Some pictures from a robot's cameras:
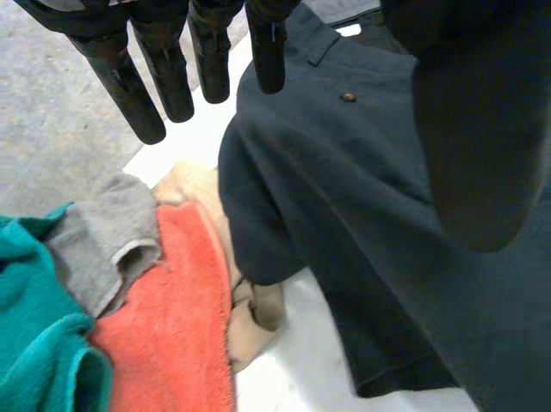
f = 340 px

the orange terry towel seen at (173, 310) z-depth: 296 mm.
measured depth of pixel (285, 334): 288 mm.
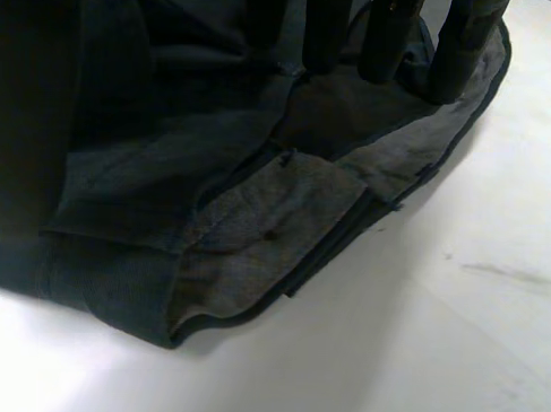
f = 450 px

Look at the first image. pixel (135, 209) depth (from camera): 386 mm.
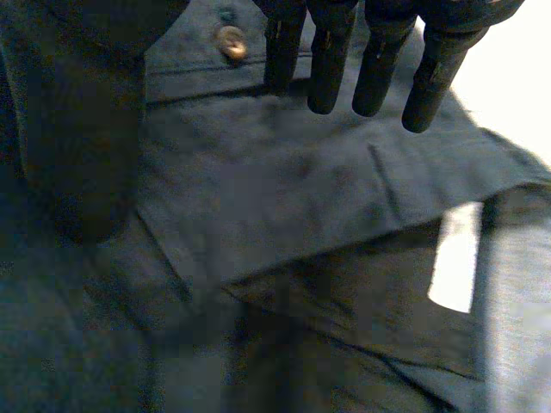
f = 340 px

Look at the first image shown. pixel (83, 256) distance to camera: 363 mm.
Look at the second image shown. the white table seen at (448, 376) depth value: 145 mm.
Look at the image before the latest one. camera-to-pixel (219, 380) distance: 132 mm.
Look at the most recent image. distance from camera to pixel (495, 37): 537 mm.
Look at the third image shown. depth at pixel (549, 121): 476 mm.
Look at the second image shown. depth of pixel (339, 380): 138 mm.
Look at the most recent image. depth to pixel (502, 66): 527 mm.
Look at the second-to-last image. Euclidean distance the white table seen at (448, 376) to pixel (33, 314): 133 mm.
